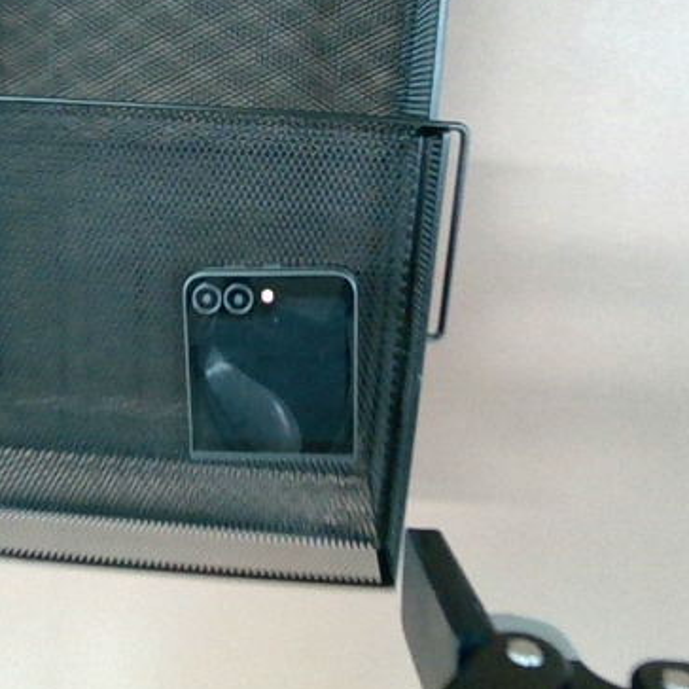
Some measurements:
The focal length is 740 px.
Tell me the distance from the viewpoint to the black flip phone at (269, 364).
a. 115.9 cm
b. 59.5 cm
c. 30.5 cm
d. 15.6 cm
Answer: c
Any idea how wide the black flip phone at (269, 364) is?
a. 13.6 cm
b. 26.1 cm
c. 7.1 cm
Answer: c
